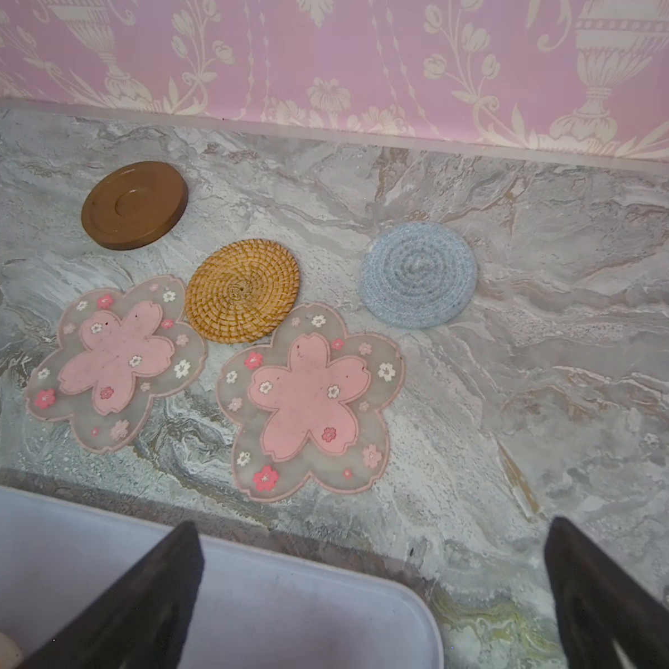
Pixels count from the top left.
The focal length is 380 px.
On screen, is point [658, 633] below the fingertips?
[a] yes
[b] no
[a] yes

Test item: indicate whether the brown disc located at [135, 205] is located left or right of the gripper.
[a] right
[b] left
[b] left

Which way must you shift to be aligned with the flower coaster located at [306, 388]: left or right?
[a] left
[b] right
[a] left

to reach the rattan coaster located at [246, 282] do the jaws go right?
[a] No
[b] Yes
[a] No

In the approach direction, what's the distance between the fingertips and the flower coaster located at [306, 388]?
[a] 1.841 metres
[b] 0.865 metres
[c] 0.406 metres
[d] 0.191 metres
[d] 0.191 metres

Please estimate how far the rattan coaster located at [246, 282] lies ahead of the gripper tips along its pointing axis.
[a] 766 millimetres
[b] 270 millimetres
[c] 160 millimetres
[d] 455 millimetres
[b] 270 millimetres

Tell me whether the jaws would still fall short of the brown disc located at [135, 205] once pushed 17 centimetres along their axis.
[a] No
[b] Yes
[b] Yes

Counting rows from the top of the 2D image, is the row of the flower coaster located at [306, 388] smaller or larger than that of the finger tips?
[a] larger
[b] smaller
[b] smaller

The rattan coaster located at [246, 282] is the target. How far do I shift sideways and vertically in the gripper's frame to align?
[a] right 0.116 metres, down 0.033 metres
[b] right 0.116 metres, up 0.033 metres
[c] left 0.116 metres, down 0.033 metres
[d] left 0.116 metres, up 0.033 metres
[c] left 0.116 metres, down 0.033 metres

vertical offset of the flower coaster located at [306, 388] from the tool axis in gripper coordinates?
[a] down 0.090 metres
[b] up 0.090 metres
[a] down 0.090 metres

